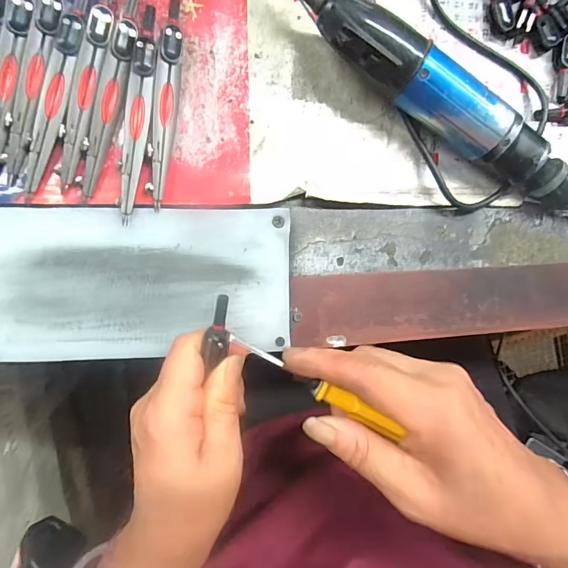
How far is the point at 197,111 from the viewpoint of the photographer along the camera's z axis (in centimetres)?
26.3

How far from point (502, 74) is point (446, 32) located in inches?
2.01

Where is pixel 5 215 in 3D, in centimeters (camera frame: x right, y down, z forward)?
(-16.7, -4.1, 24.9)

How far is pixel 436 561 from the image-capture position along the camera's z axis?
21.9cm

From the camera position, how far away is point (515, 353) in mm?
686

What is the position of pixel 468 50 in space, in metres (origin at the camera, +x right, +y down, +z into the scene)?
(0.132, -0.167, 0.287)

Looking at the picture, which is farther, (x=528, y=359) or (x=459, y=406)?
(x=528, y=359)

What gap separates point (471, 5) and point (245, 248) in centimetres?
23.7

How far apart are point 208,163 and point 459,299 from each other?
0.200 metres

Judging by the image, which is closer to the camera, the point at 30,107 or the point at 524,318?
the point at 30,107

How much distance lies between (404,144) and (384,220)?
0.054m

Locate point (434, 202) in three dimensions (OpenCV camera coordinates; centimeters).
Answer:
(10.8, -5.8, 29.1)

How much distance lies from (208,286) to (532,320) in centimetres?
23.8

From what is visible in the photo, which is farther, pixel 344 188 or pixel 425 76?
pixel 344 188

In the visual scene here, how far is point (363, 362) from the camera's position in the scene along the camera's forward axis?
200mm

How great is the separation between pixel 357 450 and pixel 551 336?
64.8 cm

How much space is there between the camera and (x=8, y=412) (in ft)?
1.788

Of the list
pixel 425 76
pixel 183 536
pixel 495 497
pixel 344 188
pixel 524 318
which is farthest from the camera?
pixel 524 318

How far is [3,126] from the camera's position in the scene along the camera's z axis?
0.242 metres

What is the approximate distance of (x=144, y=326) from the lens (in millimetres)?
263

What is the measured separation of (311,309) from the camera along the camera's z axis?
285 mm

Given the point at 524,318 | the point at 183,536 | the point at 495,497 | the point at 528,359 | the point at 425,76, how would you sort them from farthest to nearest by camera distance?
the point at 528,359 → the point at 524,318 → the point at 425,76 → the point at 183,536 → the point at 495,497

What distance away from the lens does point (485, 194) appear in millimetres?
293
